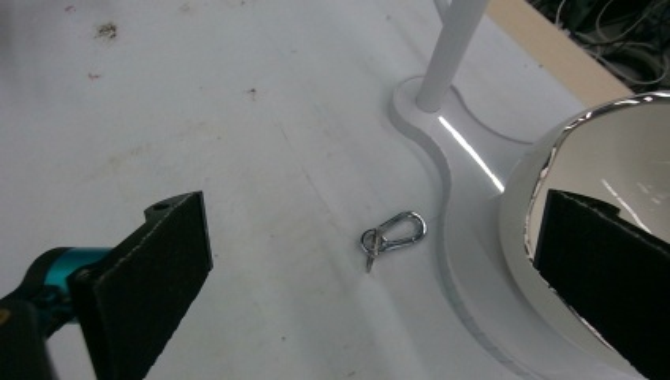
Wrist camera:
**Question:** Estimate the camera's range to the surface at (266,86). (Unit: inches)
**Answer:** 11.4 in

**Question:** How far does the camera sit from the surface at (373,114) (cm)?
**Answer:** 27.5 cm

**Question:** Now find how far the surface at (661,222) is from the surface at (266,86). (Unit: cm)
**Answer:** 28.2 cm

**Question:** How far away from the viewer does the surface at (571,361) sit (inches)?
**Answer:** 7.7 in

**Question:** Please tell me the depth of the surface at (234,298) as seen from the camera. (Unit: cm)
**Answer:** 21.4 cm

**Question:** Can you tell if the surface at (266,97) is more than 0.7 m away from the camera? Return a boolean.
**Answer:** False

